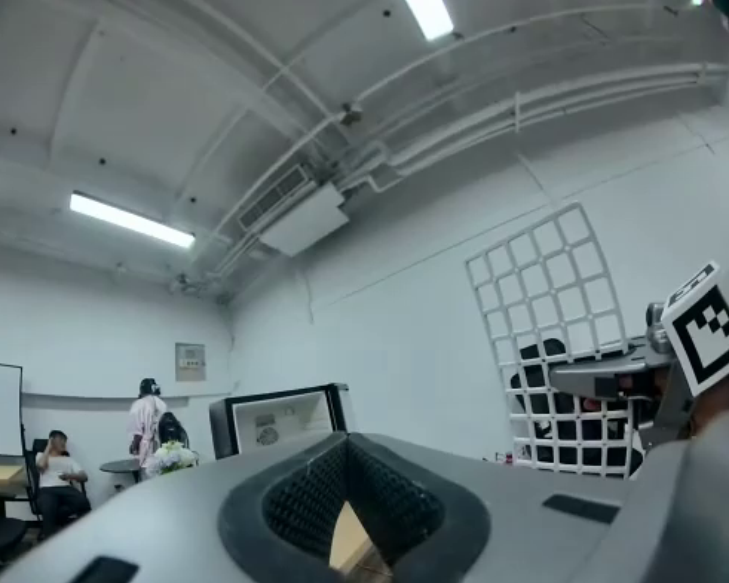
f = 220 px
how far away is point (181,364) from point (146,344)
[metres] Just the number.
0.55
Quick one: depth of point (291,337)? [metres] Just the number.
2.58
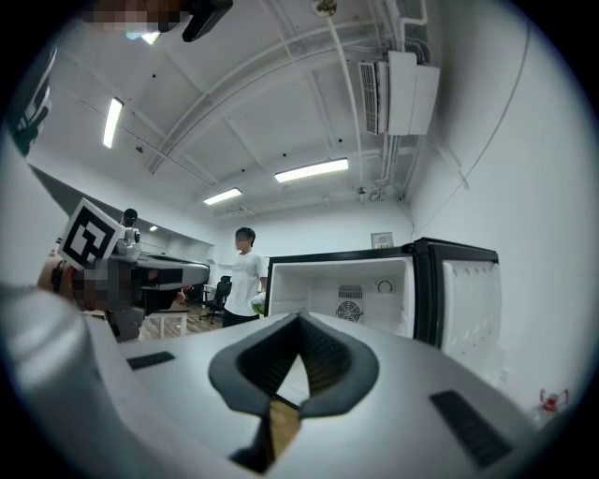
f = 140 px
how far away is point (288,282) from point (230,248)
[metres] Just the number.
4.37
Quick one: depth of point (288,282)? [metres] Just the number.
0.47
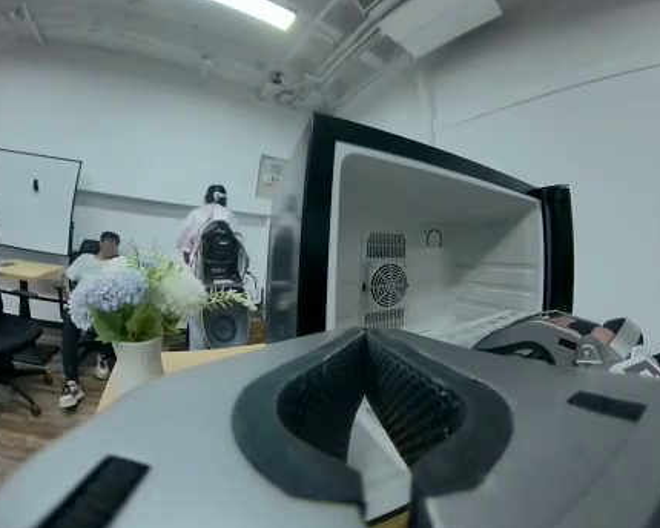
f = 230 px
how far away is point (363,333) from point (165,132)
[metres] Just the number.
3.02
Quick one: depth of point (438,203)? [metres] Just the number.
0.31
